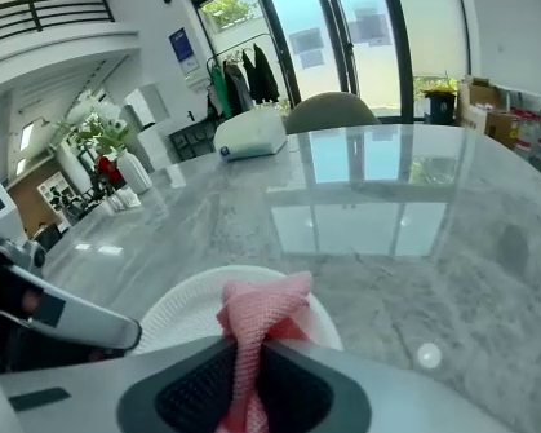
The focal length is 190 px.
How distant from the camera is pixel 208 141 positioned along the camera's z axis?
2.989 meters

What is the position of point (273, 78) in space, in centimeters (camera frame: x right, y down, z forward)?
(6.7, -176.7, 224.4)

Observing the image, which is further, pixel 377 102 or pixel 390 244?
pixel 377 102

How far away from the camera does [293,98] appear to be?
8.819 ft

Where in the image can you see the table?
(456, 238)

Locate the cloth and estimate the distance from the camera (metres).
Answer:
[257,316], 0.095 metres

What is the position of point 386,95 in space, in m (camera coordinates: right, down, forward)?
(1.666, -1.739, 2.381)

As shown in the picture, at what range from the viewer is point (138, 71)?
97.45 inches

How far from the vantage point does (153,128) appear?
272.2 centimetres

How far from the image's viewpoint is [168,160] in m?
3.049

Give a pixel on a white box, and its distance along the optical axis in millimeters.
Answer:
(252, 131), 370 millimeters

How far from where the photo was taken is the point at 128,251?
24.1 cm

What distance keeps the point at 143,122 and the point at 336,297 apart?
151.33 inches

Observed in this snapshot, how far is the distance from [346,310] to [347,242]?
0.062 metres

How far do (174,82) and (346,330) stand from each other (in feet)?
11.896

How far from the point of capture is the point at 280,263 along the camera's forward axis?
158 mm

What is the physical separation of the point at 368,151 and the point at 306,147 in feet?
0.385

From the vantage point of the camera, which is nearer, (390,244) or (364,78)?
(390,244)

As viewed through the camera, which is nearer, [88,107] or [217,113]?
[88,107]

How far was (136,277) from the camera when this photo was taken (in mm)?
187

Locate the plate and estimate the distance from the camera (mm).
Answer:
(174,304), 135 mm
